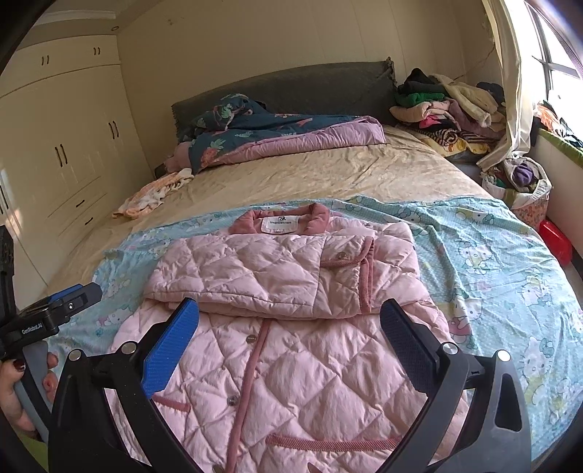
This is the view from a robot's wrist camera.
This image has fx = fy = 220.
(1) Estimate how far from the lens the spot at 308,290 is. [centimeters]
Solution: I'd estimate 31.1 centimeters.
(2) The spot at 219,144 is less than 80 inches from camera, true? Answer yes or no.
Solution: yes
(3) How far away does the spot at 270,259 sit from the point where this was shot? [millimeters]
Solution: Roughly 359 millimeters.
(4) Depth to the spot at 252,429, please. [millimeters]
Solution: Roughly 176 millimeters from the viewpoint.
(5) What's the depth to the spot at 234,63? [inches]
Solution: 65.1 inches or so.
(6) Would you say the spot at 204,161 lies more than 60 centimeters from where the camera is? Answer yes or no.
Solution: yes
